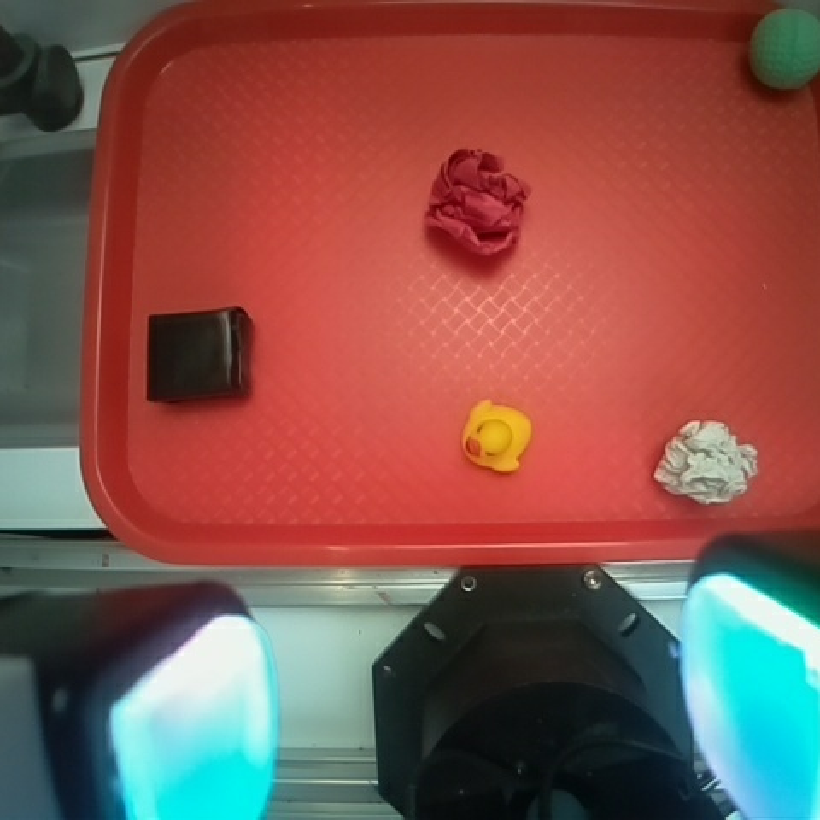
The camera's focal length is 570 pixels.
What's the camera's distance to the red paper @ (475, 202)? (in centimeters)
27.9
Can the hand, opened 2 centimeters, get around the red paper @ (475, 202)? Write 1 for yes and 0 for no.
0
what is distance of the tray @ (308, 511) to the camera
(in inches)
11.3
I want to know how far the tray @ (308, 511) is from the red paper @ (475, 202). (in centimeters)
17.7
